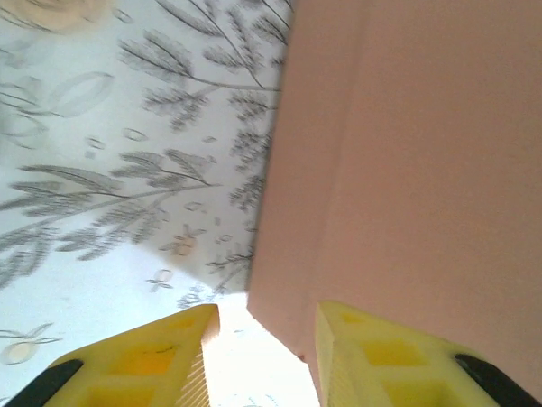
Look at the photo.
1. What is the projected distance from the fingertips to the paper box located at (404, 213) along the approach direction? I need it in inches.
Around 1.2 inches.
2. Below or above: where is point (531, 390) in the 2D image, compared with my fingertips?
Below.
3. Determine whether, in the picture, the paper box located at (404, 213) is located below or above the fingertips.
Above.
